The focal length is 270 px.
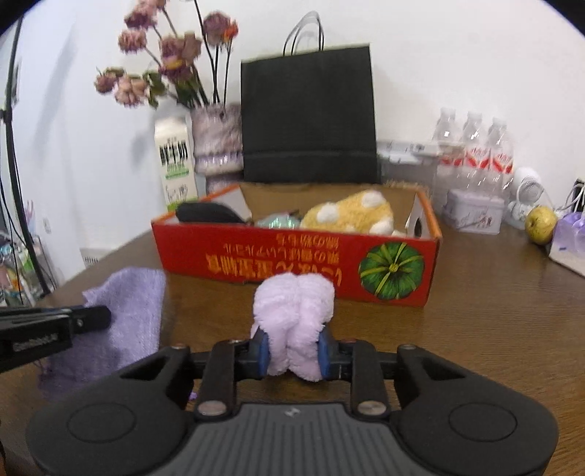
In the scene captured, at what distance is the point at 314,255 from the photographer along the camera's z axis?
0.812ft

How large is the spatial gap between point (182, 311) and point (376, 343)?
0.19 metres

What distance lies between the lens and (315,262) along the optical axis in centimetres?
25.1

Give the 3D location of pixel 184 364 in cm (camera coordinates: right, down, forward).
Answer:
(-3.6, 3.3, 8.0)

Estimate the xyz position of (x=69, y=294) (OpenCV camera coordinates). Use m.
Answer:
(-0.332, 0.044, 0.301)

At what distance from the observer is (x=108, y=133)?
26.75 inches

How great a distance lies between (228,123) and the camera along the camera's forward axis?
47.3cm

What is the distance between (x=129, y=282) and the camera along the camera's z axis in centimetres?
21.1

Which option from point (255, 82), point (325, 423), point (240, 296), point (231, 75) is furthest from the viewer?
point (231, 75)

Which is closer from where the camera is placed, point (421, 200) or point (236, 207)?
point (421, 200)

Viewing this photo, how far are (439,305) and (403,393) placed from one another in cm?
19.6

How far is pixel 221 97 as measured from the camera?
1.805ft

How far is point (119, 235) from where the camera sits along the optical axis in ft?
2.81

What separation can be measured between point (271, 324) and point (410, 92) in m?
0.55

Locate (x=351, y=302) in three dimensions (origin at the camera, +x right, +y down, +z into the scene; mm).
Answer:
(55, 37, 255)

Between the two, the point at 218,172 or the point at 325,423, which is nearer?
the point at 325,423

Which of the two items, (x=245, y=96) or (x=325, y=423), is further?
(x=245, y=96)

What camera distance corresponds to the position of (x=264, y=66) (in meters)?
0.41

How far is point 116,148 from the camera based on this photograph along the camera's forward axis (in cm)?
69.5

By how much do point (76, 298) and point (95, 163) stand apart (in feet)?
2.44

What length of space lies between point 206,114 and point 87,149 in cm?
66.7

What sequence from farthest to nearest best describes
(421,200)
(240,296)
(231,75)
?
1. (231,75)
2. (421,200)
3. (240,296)

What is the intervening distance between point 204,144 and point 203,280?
0.32 m
